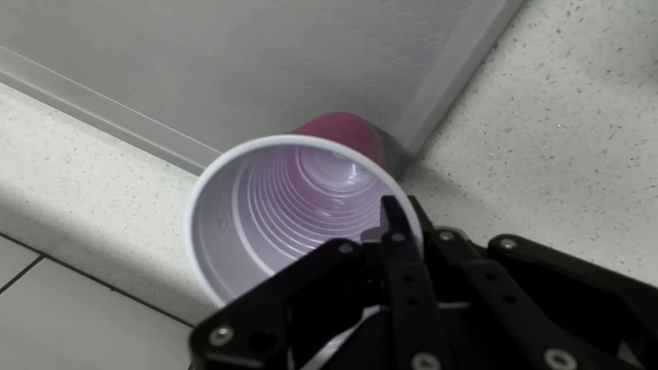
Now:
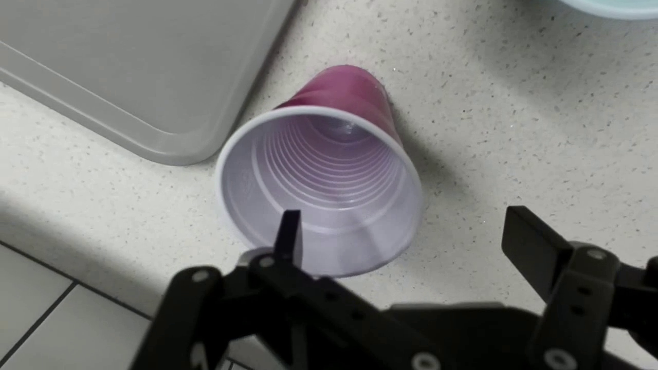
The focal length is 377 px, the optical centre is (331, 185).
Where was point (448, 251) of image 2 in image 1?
hidden
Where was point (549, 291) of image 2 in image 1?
on the gripper
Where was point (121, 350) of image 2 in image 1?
out of view
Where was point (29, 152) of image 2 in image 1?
[175, 229]
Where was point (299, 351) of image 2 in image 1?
on the gripper
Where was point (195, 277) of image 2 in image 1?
on the gripper
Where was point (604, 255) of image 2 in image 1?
on the gripper
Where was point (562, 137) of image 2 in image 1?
out of view
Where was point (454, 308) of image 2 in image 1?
on the gripper
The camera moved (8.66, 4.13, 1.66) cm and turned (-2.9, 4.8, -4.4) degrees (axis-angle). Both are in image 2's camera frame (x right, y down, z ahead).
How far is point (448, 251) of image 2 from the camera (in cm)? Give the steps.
Same point in image 1: hidden, so can't triangulate
Estimated depth ≈ 31.9 cm
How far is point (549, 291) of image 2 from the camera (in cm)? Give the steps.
Same point in image 1: it moves with the camera, so can't triangulate
Estimated depth ≈ 12.8 cm
